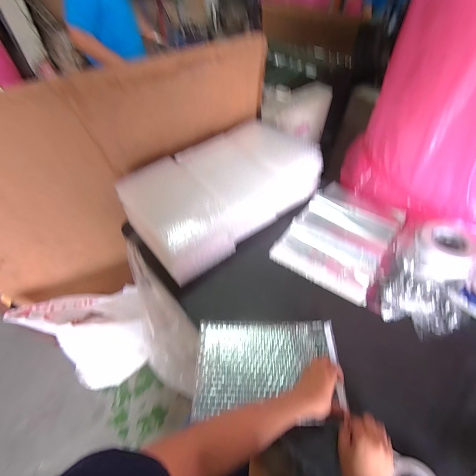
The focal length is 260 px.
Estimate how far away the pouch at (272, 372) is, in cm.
54.7
